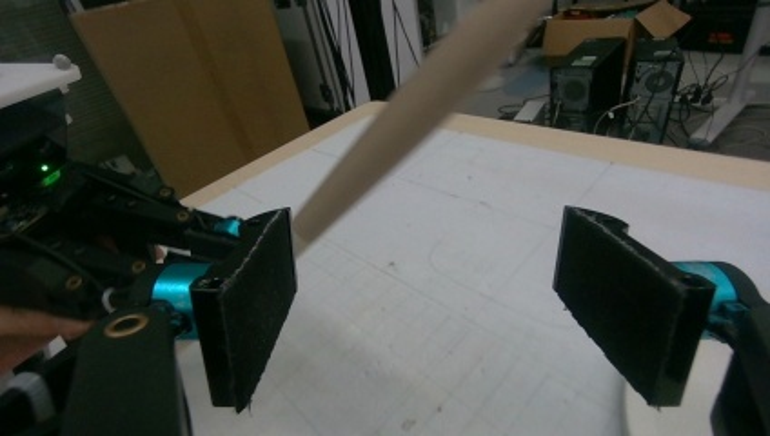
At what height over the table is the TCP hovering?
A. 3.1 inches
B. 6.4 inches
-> B
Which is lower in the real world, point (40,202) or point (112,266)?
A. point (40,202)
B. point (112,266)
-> B
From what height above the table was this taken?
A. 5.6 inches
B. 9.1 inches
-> B
